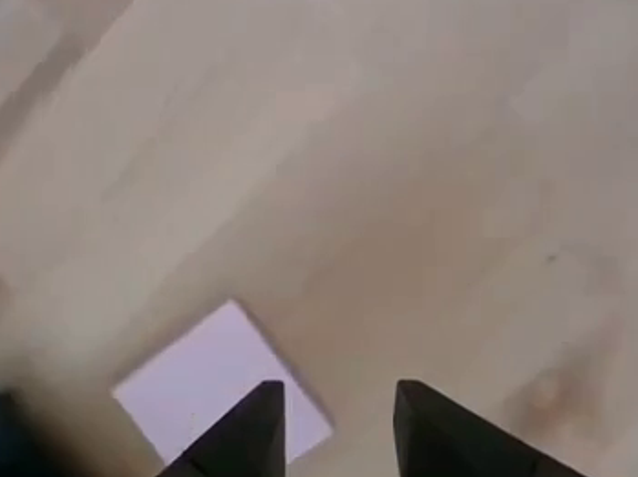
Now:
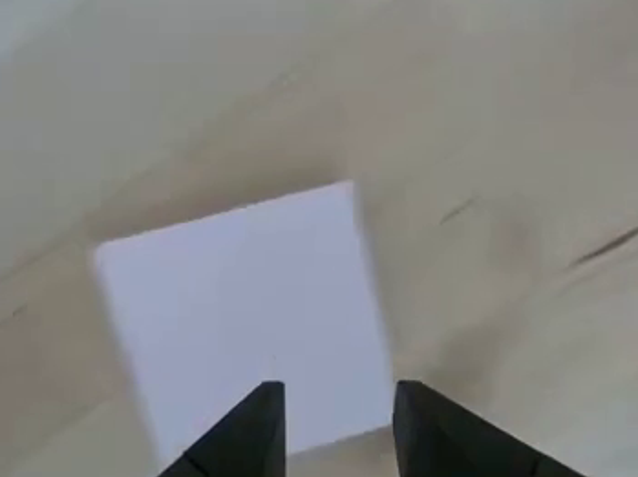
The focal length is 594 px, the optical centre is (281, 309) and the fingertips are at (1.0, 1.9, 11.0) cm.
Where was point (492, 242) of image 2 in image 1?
[582, 273]
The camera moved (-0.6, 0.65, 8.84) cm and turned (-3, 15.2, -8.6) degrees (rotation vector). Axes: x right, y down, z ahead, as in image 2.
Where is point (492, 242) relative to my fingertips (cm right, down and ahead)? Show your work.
Same point in image 1: (582, 273)
Lens distortion: small
Corrected for the turn = (582, 273) rotated by (3, -15.2, 8.6) degrees = (409, 277)
Disparity in x = 409 - 492 = -83 px
Pixels from centre = 409 - 281 = 128 px
Depth = (focal length * move right - pixels from centre * move ahead) / disparity = (594 * (-0.6) - 128 * 8.84) / (-83) = (-356.4 - 1131.52) / (-83) = -1487.92 / (-83) = 17.9 cm
Right of the camera = (x - centre x) * depth / focal length = (492 - 281) * 17.9 / 594 = 6.4 cm
Down from the camera = (y - centre y) * depth / focal length = (242 - 309) * 17.9 / 594 = -2.0 cm
From the fingertips = (right, down, depth) - fingertips = (6.4, -2.0, 17.9) - (1.0, 1.9, 11.0) = (5.4, -3.9, 6.9) cm
Between the fingers? no
